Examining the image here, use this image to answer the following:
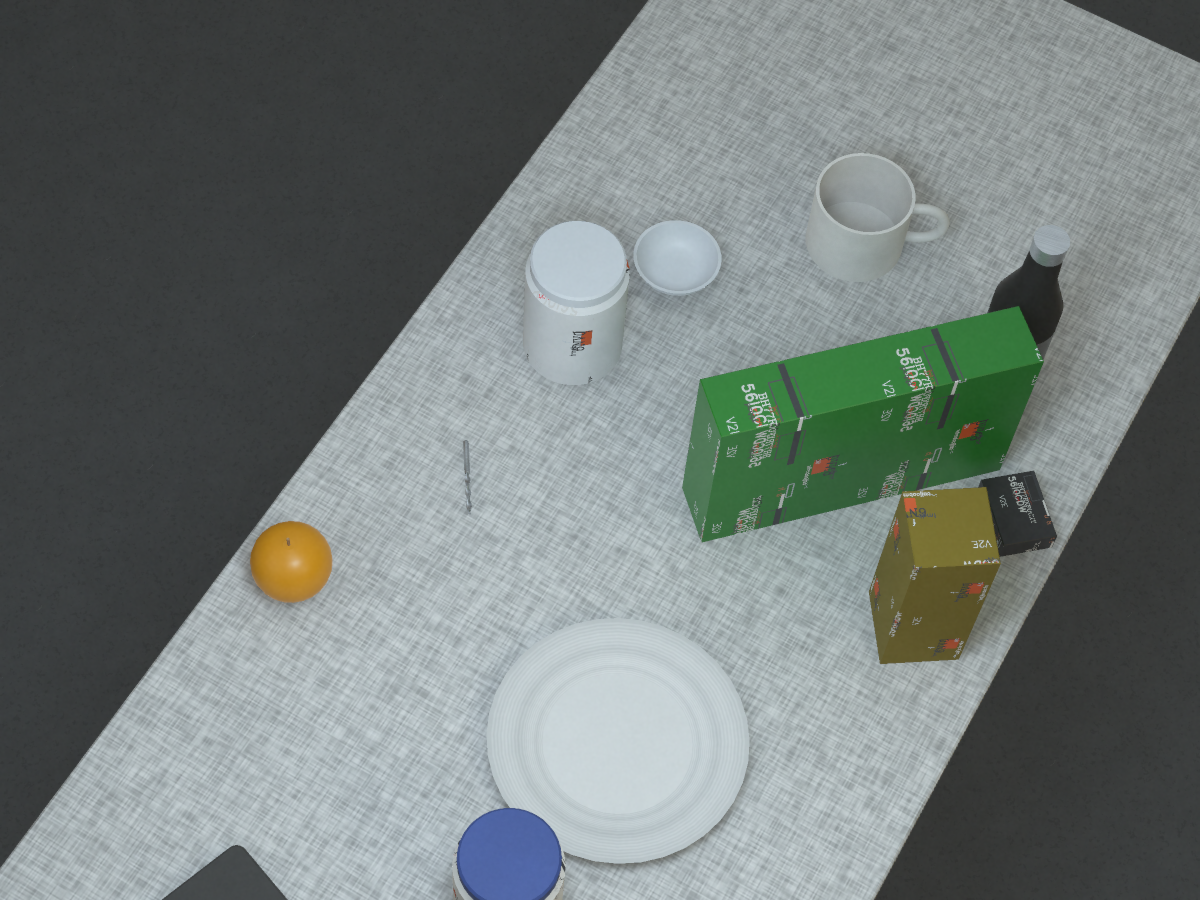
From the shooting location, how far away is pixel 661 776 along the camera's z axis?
1.91 m

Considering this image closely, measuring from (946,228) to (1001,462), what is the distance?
0.23m

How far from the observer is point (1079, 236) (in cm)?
220.5

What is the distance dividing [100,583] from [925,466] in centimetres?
113.0

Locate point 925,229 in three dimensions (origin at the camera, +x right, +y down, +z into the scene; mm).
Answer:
(306, -208, 2200)

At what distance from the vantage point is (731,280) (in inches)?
85.09

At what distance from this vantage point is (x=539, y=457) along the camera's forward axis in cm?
206.0

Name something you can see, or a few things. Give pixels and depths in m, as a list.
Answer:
- plate (619,739): 1.928 m

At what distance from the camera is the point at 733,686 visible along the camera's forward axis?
1943 millimetres

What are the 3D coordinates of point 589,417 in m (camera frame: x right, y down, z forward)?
(-0.009, -0.029, 2.082)

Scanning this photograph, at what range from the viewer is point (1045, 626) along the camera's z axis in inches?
108.89

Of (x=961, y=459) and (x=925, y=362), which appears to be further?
(x=961, y=459)

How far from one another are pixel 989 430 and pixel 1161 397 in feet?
3.30

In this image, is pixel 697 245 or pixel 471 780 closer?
pixel 471 780

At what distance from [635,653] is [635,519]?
0.13 m

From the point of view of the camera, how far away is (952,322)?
6.326 feet

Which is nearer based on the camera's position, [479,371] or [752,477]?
[752,477]

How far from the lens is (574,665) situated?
6.407 feet
